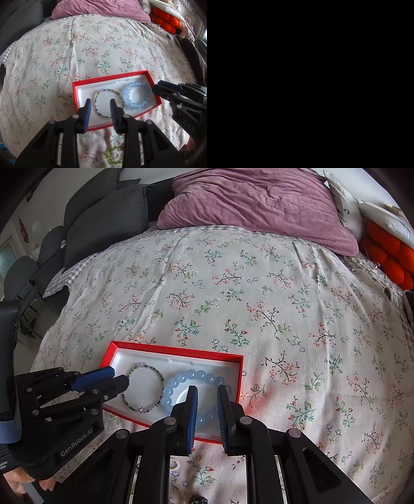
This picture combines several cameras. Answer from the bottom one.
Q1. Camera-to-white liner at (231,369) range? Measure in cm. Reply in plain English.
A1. Maybe 17.3 centimetres.

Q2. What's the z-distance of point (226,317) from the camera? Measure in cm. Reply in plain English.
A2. Depth: 26.2 centimetres.

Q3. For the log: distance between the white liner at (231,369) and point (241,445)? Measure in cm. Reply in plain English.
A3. 11.3 centimetres or so.

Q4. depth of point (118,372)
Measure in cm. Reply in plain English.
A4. The camera is 19.2 centimetres from point (118,372).

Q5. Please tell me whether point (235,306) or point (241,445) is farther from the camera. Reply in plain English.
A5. point (235,306)

